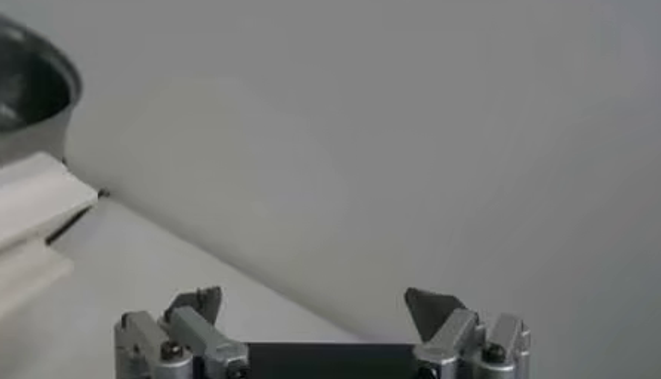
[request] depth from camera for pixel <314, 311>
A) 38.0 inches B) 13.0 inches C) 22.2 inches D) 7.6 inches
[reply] C
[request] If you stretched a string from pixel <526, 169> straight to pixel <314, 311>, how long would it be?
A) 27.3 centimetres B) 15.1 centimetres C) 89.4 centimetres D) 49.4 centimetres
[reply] A
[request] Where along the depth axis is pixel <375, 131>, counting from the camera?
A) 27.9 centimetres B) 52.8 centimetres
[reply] B
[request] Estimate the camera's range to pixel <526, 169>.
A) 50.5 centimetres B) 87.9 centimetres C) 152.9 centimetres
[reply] A
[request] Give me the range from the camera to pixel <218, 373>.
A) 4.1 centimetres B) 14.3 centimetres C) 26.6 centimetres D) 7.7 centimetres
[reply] B
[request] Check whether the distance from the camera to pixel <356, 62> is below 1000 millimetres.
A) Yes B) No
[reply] A
